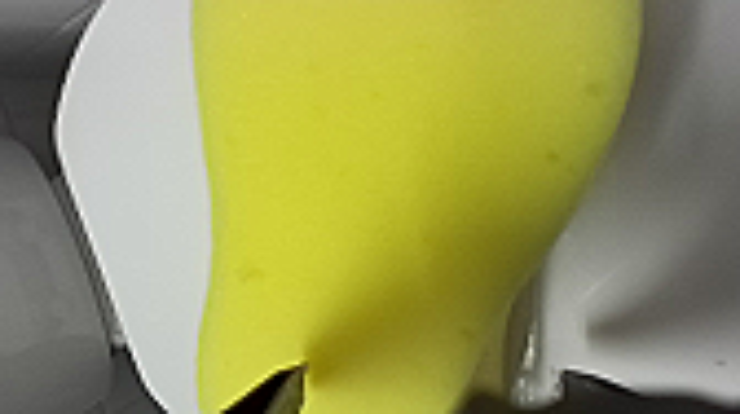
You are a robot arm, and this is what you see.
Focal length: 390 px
- Tell me the distance between the camera and the spot at pixel column 77, row 85. [centimeters] Leave out the unit.
= 27.9
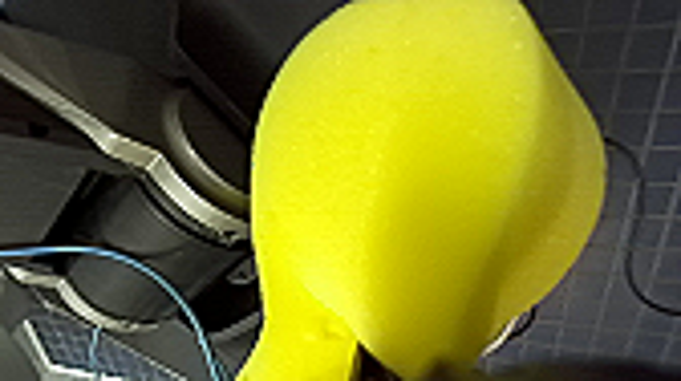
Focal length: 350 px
- Tell me the distance between the camera and the floor at column 626, row 123. [centimeters] Leave out the unit.
= 48.1
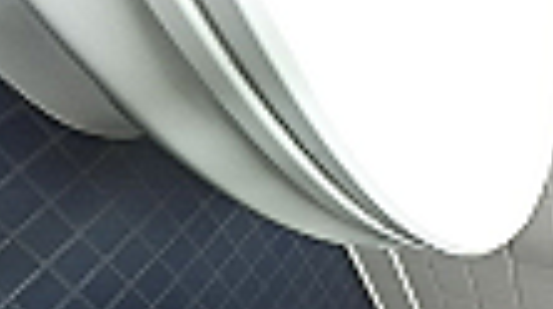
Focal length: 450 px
- Tell me the distance between the camera and the spot at pixel column 311, row 97. [centimeters] Leave out the unit.
= 15.9
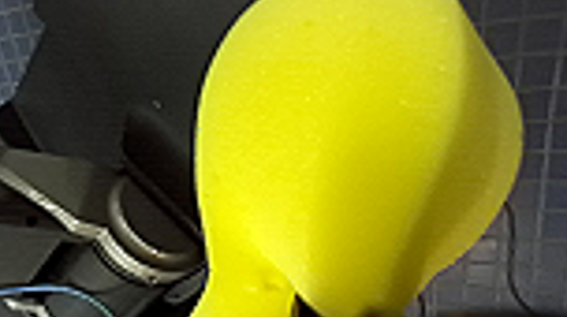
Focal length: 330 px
- Tell me the distance between the camera and the spot at pixel column 531, row 87. [centimeters] Leave out the unit.
= 51.8
